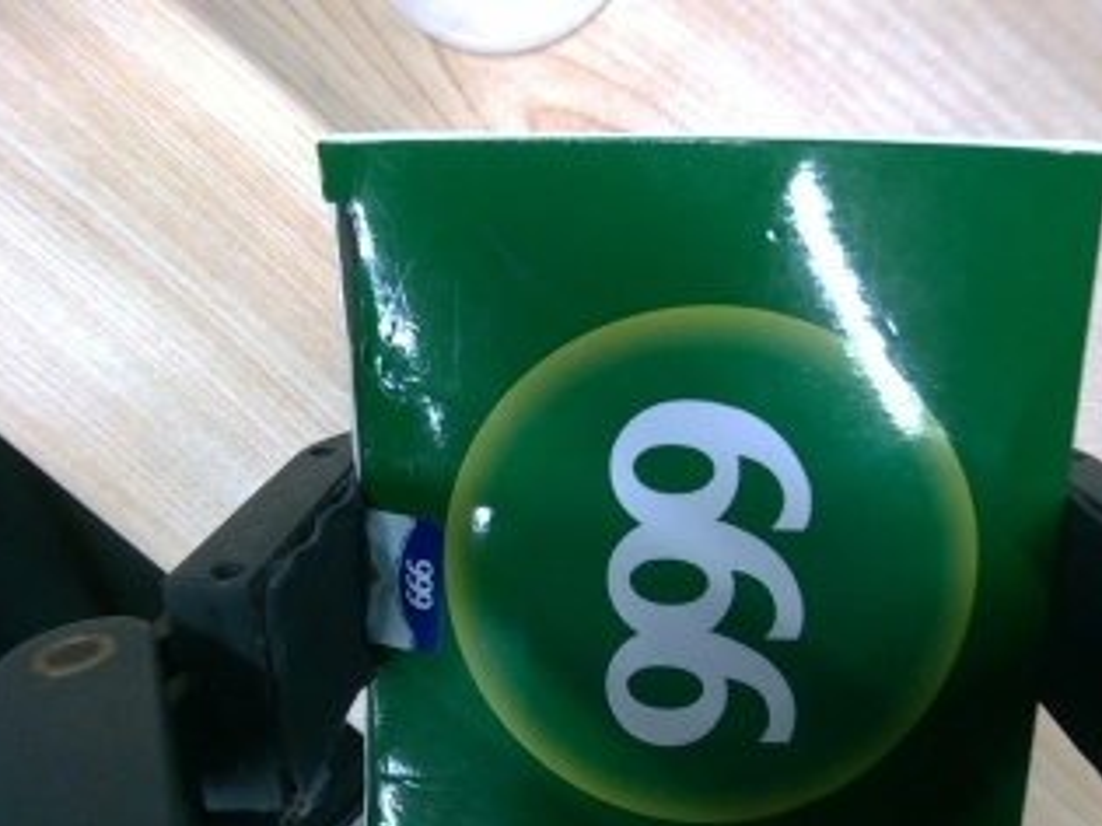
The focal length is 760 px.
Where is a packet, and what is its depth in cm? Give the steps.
Location: (722, 344)
Endpoints: (365, 488), (1065, 488)
Span in pixels = 1065 − 365 = 700 px
Physical span ≈ 7.3 cm
Distance from the camera = focal length × physical span / span in pixels = 760 × 7.3 / 700 = 7.9 cm
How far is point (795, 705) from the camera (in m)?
0.081
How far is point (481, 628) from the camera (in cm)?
8.2
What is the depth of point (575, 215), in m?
0.074
